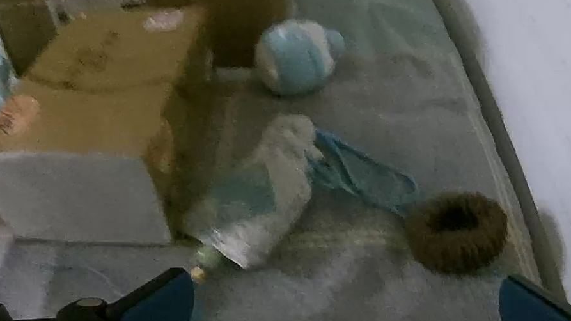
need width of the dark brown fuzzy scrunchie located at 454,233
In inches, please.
1.8 in
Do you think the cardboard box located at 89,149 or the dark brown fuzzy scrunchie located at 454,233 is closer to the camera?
The cardboard box
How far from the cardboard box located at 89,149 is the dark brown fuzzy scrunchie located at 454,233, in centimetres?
15.7 cm
